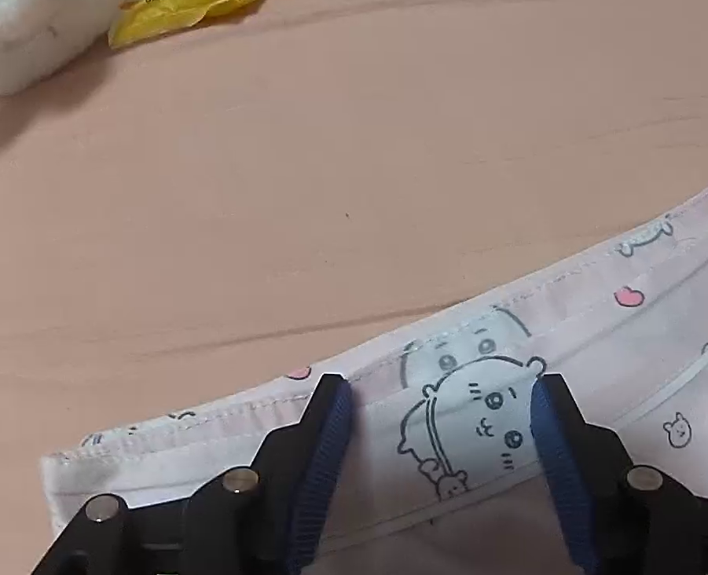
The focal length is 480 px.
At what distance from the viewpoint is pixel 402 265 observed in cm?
15.6

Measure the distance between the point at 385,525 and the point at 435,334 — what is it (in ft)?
0.185

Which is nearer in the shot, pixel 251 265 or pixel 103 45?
pixel 251 265

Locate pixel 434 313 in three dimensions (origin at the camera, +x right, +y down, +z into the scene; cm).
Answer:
(2.4, 0.8, 14.6)

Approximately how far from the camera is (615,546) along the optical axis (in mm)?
61

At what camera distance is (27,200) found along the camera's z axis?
19.8 cm

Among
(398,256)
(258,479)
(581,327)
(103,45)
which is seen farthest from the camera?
(103,45)

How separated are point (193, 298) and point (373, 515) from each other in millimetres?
91

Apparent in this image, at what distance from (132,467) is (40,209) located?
138 mm

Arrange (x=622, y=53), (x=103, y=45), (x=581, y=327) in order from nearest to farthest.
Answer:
(x=581, y=327) < (x=622, y=53) < (x=103, y=45)

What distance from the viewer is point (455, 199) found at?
6.55 inches

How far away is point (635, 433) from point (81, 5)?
33.3 centimetres

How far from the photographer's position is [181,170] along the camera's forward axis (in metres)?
0.190

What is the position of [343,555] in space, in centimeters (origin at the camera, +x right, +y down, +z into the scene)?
(-0.5, 6.9, 11.2)

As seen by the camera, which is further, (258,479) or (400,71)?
(400,71)

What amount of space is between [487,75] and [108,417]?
0.206 m

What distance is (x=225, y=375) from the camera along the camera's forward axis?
14.5cm

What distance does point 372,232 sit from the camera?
0.164 metres

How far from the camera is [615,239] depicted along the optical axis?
148mm

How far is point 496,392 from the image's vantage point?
12.7 cm

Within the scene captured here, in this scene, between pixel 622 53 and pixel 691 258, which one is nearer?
pixel 691 258

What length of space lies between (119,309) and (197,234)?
0.040m

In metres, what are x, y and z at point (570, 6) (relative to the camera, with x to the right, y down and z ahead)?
(0.121, -0.165, 0.228)
